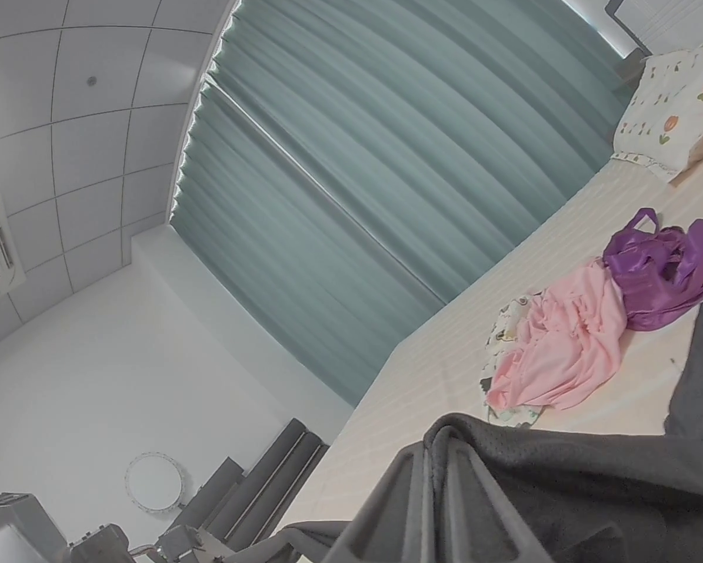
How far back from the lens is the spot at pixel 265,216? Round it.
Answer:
Depth: 2.4 m.
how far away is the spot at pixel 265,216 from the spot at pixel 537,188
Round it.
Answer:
They're about 2.0 m apart.
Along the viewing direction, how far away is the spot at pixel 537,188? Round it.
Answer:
Roughly 1.4 m.
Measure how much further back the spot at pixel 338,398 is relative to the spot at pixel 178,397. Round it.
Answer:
The gap is 0.5 m.
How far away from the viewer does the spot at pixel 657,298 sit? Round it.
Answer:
Around 0.3 m.
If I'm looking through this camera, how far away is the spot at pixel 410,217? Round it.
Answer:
Maybe 1.8 m.
